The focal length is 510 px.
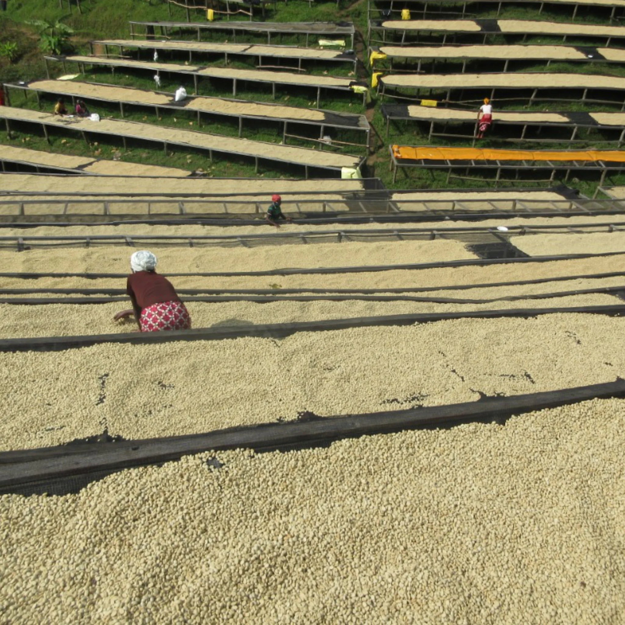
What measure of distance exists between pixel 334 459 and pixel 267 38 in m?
26.7

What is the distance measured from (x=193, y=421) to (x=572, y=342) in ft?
16.2

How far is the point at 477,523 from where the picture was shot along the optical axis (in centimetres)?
447

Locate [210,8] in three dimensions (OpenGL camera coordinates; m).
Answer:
(-5.86, 17.43, -29.20)

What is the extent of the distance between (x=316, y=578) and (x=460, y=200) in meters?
13.8

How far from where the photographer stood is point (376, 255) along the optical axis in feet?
37.7

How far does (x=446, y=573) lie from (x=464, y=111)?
67.9 ft

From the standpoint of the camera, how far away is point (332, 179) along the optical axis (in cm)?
1691

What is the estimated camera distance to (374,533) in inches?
169

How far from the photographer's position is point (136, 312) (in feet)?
21.4

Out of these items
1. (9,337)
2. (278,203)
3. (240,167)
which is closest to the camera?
(9,337)

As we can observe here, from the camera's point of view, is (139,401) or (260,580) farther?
(139,401)

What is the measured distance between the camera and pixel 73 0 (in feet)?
104

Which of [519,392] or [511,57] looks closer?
[519,392]

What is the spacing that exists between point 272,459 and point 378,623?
1.55 meters

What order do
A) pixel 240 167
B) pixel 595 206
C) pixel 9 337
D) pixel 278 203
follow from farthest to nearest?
pixel 240 167, pixel 595 206, pixel 278 203, pixel 9 337

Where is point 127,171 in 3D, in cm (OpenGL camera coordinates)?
(-698, 530, -1920)

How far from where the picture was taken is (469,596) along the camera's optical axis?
13.2 feet

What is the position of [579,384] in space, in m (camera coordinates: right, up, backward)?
(3.07, -0.83, -5.88)

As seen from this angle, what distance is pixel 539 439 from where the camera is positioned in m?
5.15

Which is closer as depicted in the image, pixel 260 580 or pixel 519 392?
pixel 260 580

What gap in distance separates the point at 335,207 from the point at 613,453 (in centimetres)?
1083

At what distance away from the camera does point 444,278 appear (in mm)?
10383
